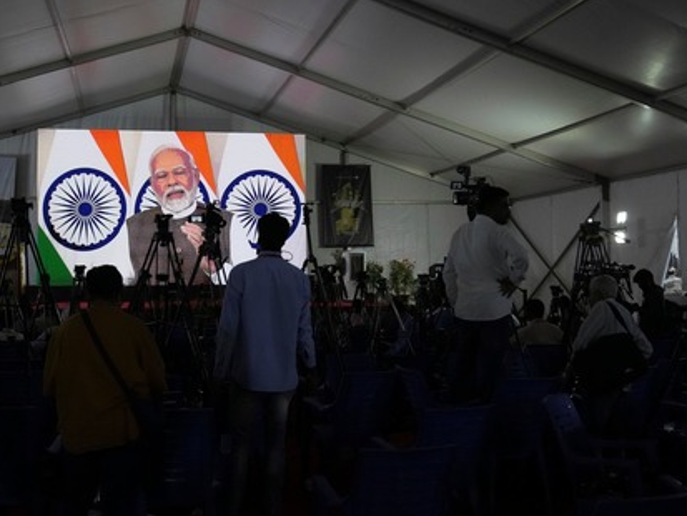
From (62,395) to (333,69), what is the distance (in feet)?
30.9

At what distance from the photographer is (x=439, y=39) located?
8.93 metres

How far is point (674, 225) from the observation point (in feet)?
34.6

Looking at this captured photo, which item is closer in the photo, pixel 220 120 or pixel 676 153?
pixel 676 153

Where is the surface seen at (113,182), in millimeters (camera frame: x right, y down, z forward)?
(-4014, -1328, 11816)

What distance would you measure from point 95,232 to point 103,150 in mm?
1446

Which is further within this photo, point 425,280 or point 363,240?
point 363,240

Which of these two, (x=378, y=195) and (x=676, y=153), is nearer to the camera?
(x=676, y=153)

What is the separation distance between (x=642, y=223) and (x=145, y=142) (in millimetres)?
8272

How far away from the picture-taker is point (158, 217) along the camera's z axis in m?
5.99

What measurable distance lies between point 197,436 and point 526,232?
40.9 ft

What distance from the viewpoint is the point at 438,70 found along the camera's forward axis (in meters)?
9.94

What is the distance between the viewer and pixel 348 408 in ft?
12.1

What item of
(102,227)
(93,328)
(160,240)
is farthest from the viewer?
(102,227)

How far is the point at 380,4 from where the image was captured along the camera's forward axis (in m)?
8.44

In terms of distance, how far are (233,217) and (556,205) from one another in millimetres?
6003

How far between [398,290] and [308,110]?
3.86m

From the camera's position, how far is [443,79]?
10.2m

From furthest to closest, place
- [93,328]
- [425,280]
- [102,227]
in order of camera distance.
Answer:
[102,227] > [425,280] > [93,328]

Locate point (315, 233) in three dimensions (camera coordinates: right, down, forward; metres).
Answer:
(-0.60, -0.50, 14.46)

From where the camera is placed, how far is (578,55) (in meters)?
8.34

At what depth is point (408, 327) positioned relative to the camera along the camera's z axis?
7.01 meters

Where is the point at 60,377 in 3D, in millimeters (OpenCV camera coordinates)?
(-999, 421, 2370)
